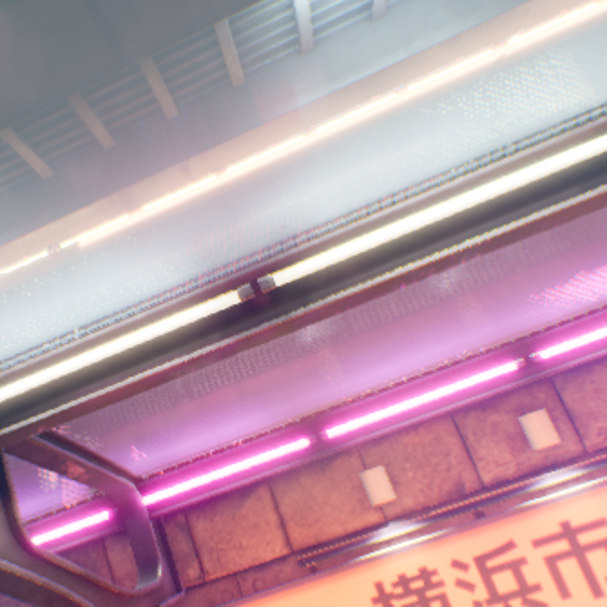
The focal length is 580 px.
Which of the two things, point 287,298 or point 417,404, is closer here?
point 287,298

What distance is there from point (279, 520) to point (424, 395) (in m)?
2.45

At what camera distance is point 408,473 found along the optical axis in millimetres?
7146

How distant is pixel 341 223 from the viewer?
101 ft

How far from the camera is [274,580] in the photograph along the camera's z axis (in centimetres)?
690

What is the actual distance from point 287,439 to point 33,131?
36.1 feet

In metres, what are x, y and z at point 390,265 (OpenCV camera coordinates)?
(0.52, -0.21, 3.79)

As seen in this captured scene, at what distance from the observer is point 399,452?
23.7 feet

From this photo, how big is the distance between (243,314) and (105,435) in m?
4.90

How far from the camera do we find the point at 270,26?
46.1 feet

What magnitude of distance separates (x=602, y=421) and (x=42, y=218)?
12.8 meters

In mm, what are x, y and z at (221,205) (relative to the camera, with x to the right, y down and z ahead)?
(-2829, -3175, 19715)

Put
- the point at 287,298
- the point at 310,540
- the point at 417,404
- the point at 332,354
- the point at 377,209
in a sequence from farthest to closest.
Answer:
the point at 377,209 > the point at 332,354 > the point at 310,540 > the point at 417,404 > the point at 287,298

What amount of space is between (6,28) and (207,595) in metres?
9.23

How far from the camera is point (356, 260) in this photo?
3827 mm

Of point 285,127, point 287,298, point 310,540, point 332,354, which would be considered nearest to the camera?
point 287,298

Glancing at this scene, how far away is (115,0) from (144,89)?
4.20m

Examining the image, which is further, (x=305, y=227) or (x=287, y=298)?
(x=305, y=227)

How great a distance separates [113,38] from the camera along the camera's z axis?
34.3 feet

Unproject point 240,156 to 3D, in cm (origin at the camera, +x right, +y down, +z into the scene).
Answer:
(-169, -361, 1510)

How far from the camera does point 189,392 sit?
8.38 meters

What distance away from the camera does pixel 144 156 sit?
14.5m

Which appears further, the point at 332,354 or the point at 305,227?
the point at 305,227
